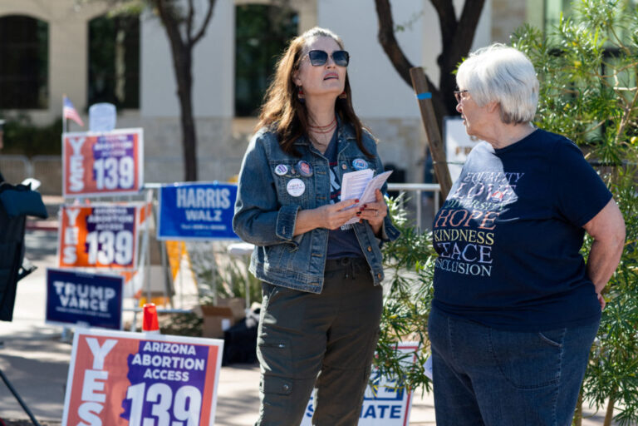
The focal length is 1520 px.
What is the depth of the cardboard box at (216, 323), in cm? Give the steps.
Edges: (217, 305), (217, 338)
True span: about 27.2 cm
Span in the image = 338 - 305 = 33 px
Distance from the camera = focal length * true span / span in the image = 1520 * 27.2 / 33 = 1252.8 cm
